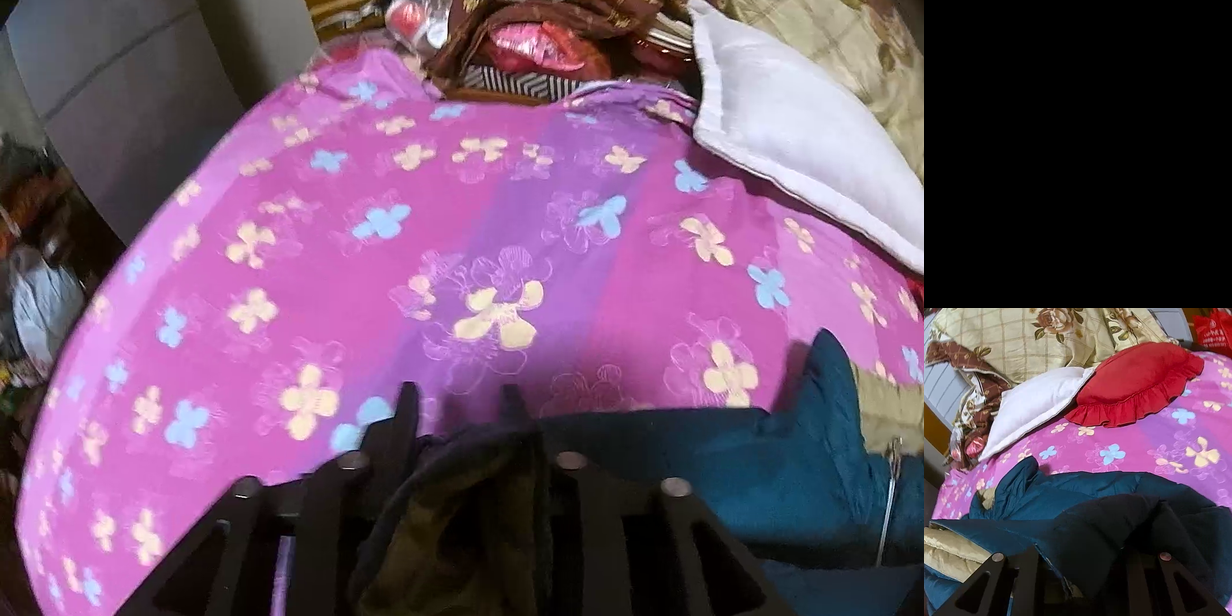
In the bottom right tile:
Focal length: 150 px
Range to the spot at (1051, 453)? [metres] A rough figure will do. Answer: 0.30 m
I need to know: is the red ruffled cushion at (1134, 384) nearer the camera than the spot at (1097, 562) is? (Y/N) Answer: N
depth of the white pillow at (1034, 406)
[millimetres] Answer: 374 mm
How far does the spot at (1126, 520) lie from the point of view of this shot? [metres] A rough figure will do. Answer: 0.08 m
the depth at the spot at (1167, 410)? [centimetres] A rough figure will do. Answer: 22 cm
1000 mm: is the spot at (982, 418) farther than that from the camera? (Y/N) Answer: N
